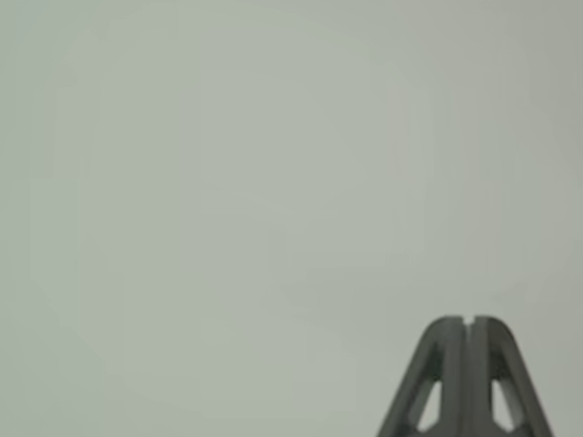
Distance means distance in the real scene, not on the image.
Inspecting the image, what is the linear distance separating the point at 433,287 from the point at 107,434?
1.403 ft

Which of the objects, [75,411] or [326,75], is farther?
[75,411]

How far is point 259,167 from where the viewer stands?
0.701 meters

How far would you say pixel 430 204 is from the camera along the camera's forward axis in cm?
68.7

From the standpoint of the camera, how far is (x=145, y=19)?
659 millimetres

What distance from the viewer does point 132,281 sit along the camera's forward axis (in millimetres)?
780

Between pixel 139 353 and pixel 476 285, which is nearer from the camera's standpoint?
pixel 476 285

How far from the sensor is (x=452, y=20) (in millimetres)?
610

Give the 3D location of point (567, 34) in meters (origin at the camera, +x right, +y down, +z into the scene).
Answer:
(0.235, -0.163, 0.595)

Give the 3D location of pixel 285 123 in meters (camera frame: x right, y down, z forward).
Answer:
(-0.004, -0.086, 0.677)

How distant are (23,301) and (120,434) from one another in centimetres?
19.3

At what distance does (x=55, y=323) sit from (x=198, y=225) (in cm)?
20.3

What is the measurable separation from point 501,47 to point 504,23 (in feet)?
0.063

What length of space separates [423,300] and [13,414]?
489 mm

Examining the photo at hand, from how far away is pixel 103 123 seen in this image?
70.8 centimetres

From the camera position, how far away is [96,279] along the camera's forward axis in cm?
78.5

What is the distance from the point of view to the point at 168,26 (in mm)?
658

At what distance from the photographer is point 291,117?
0.674 meters

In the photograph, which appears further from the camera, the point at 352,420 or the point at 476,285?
the point at 352,420

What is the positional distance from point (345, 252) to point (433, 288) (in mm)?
99

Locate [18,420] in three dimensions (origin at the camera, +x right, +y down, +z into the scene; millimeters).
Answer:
(-307, 233, 884)
